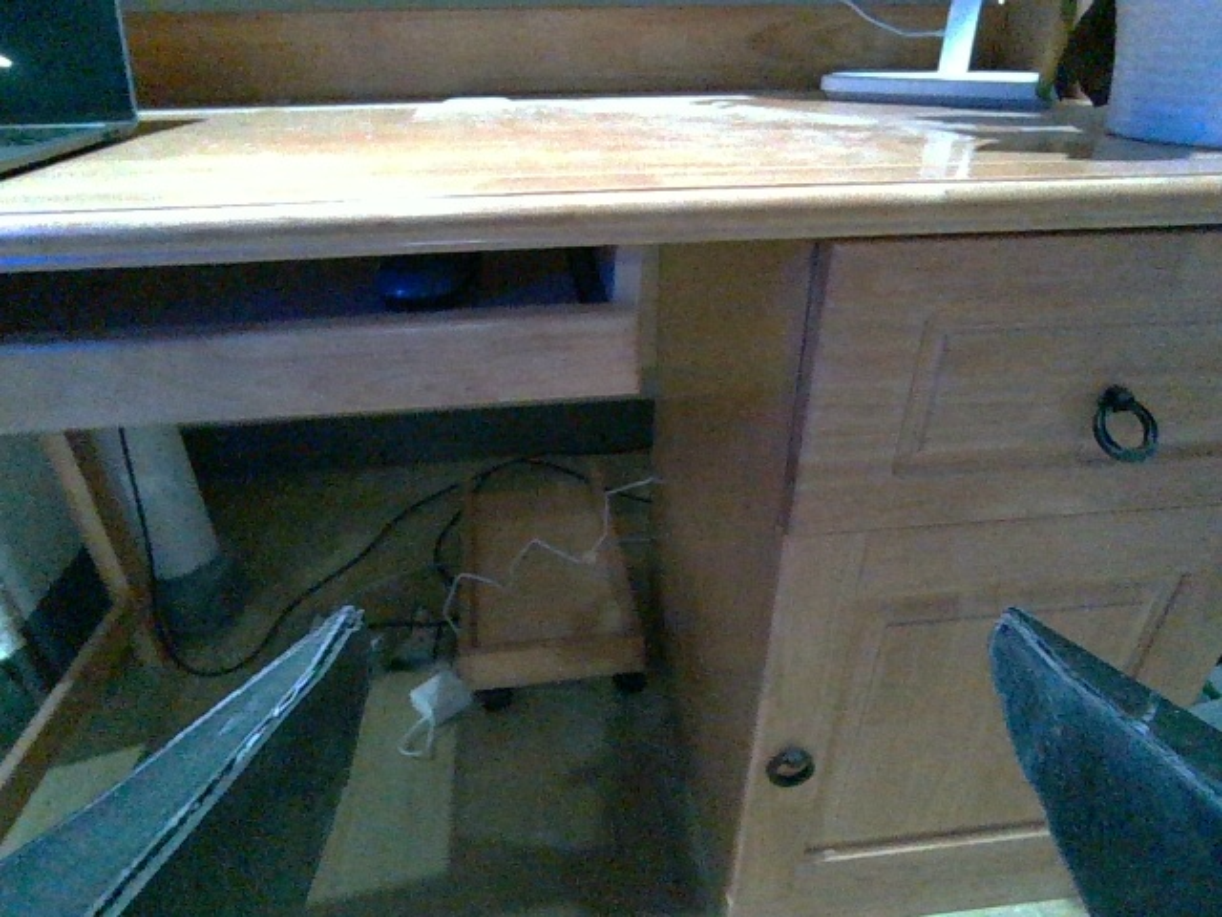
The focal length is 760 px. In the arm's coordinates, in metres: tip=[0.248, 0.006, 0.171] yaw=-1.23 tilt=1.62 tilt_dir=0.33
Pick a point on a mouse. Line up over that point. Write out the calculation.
Mouse: pixel (421, 281)
Going straight down, the gripper lands at: (670, 693)
Offset right in the picture ≈ -0.107 m
Offset up in the picture ≈ 0.313 m
Picture right, in the arm's axes = (cos(yaw), sin(yaw)) = (cos(-1.23), sin(-1.23)) = (0.334, -0.942)
Picture up, in the arm's axes = (-sin(yaw), cos(yaw)) = (0.942, 0.334)
Move = offset right * picture right + offset up * picture up = -0.107 * (0.334, -0.942) + 0.313 * (0.942, 0.334) = (0.259, 0.205) m
Goal = tip + move = (0.248, 0.006) + (0.259, 0.205) = (0.507, 0.211) m
Distance to move = sqrt(0.259^2 + 0.205^2) = 0.330 m
Already lined up (within 0.02 m)? 0.330 >= 0.02, so no
